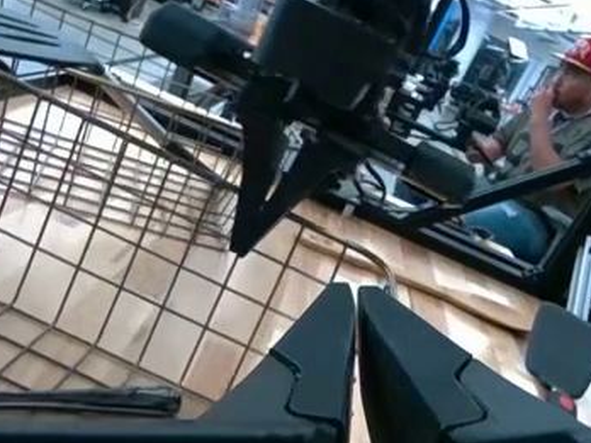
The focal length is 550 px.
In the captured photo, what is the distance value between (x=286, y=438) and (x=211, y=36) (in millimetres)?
277

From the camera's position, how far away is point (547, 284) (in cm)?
86.4

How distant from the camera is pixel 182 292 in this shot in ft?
1.43

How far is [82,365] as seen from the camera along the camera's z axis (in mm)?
334

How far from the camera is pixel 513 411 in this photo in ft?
0.20

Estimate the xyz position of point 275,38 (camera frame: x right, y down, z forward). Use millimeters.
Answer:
(-8, -78, 235)

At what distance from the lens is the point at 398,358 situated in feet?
0.25

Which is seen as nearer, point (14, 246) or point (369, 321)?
point (369, 321)

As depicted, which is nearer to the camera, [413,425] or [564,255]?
[413,425]

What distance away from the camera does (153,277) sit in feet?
1.44

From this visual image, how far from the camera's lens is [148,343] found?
0.37 meters

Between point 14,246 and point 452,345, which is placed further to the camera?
point 14,246

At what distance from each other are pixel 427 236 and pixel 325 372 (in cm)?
85.6

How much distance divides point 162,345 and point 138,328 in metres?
0.02

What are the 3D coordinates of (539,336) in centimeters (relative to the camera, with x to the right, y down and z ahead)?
(26.5, 12.6, 59.0)

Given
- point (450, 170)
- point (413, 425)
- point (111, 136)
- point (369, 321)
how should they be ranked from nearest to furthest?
point (413, 425)
point (369, 321)
point (450, 170)
point (111, 136)

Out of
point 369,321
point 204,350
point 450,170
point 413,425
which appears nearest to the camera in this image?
point 413,425

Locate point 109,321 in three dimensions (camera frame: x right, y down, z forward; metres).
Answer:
(-0.126, 0.068, 0.376)

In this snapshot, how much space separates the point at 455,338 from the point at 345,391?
58.4 centimetres

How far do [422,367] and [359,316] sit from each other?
0.077 feet

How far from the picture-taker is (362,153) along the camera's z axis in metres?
0.28

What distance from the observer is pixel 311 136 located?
286mm

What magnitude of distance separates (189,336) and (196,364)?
0.03m
